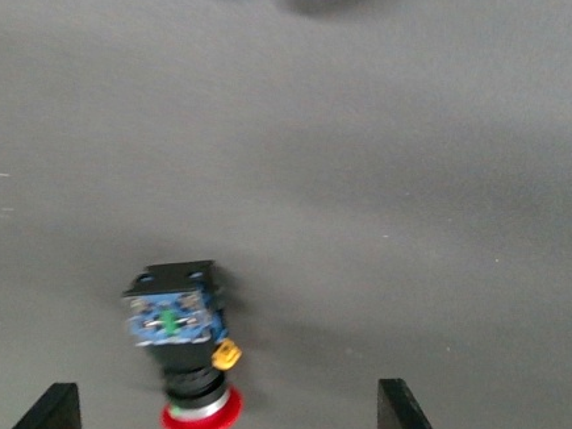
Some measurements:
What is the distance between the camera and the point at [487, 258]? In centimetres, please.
The depth is 21.9 centimetres.
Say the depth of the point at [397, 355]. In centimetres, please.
The depth is 24.2 centimetres.
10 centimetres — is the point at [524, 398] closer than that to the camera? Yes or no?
no
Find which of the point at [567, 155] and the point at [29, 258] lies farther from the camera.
The point at [29, 258] is further away.
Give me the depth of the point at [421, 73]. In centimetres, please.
Roughly 19.2 centimetres from the viewpoint.
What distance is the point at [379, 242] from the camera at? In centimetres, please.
Roughly 22.0 centimetres.
